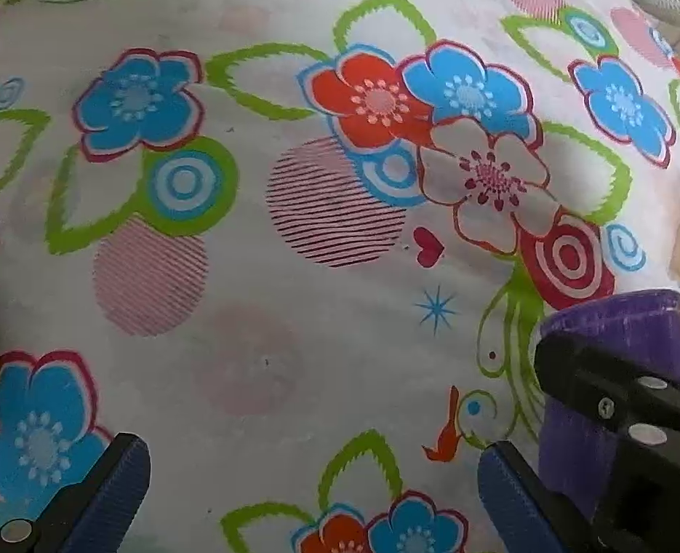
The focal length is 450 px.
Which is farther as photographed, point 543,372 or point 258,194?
point 258,194

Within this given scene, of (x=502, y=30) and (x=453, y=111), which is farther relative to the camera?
(x=502, y=30)

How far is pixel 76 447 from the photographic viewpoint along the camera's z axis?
0.523 ft

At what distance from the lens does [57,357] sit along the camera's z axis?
0.556 ft

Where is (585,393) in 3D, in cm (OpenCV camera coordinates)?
(6.1, 2.7, 9.5)

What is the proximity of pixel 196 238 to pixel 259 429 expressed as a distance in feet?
0.28

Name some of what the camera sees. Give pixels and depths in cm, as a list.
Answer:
- purple cup (636, 328): 10.5 cm

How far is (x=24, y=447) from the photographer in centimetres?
15.7

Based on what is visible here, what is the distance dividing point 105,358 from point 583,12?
37.7cm

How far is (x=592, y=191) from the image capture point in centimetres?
20.7

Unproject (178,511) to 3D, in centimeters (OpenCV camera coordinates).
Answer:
(-6.5, 9.5, 15.6)

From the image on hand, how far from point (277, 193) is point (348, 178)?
0.03m

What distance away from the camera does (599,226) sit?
0.662ft

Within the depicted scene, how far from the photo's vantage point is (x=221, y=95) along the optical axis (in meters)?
0.21

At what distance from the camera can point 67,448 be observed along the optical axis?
0.16 meters

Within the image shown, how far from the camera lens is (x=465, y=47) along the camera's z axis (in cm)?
22.9

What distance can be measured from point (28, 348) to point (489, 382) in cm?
20.9

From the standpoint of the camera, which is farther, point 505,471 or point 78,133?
point 78,133
